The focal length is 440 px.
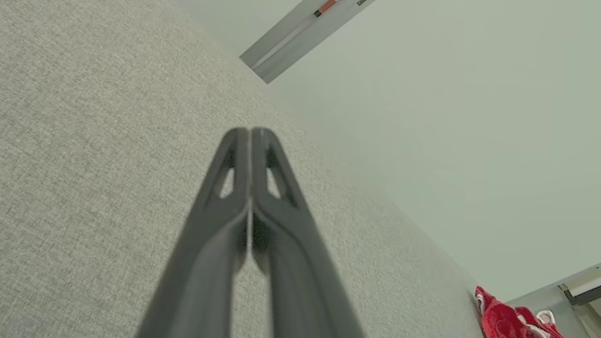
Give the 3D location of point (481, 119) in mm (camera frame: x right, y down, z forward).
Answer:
(350, -101, 909)

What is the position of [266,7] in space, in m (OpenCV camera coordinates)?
(-0.058, -0.284, 0.744)

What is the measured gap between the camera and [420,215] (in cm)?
107.3

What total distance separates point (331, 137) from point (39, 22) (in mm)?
713

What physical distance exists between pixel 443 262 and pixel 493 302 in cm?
7.7

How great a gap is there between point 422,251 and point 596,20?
54.2 centimetres

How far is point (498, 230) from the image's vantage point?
3.666ft

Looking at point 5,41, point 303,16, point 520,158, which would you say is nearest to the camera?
point 5,41

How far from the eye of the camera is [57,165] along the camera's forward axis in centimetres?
20.6

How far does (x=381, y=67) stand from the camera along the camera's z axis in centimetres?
82.3

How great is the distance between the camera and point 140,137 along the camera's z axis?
0.859 ft

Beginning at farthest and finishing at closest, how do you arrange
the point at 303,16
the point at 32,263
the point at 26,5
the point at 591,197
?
the point at 591,197 → the point at 303,16 → the point at 26,5 → the point at 32,263

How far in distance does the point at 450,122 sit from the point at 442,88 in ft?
0.277

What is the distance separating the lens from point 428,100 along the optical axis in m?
0.872

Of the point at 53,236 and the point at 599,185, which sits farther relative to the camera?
the point at 599,185

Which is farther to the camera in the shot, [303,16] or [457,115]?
[457,115]

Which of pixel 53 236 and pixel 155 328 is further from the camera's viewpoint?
pixel 53 236

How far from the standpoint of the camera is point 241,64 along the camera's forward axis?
45.8 centimetres

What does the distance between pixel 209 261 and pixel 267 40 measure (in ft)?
2.498

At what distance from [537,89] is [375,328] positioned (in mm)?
687

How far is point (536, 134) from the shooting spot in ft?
3.080

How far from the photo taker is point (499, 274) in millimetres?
1229

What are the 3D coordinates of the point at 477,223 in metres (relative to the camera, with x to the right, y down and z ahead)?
(0.404, 0.121, 1.099)
